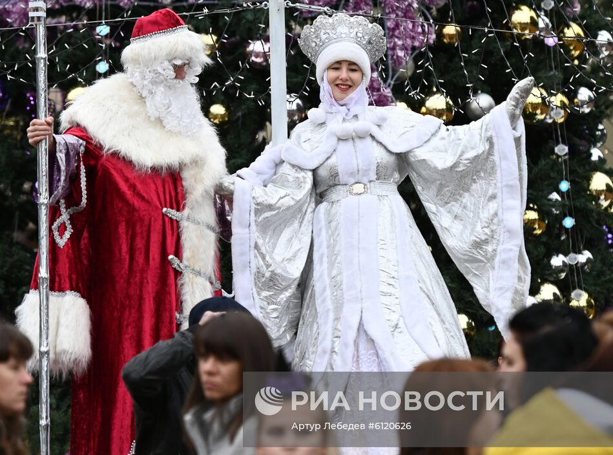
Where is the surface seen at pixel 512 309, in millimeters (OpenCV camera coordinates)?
(899, 356, 12085)

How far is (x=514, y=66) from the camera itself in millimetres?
16669

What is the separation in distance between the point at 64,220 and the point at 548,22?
16.2 ft

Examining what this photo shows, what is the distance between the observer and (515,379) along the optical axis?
6.73 metres

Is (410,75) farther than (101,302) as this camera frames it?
Yes

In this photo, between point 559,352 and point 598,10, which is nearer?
point 559,352

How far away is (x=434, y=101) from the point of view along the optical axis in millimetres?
15546

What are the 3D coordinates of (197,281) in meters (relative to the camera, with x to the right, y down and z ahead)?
(-0.49, 0.24, 12.38)

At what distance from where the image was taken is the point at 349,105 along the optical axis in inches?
491

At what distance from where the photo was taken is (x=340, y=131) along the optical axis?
12250 millimetres

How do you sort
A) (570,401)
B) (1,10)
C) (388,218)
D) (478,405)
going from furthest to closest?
(1,10) > (388,218) > (478,405) > (570,401)

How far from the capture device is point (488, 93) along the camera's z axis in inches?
656

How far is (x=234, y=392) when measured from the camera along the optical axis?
24.2 feet

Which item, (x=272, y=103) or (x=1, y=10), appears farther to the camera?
(x=1, y=10)

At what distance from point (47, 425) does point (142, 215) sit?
137 cm

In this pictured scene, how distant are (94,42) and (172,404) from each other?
723 cm

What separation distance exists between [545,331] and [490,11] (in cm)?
998

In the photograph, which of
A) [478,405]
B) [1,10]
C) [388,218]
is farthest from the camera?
[1,10]

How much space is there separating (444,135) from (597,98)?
4532mm

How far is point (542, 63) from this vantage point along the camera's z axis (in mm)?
16656

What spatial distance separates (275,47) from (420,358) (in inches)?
94.2

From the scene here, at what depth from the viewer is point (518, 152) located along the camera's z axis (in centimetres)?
1220

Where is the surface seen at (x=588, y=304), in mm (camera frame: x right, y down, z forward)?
(1611, 441, 15857)
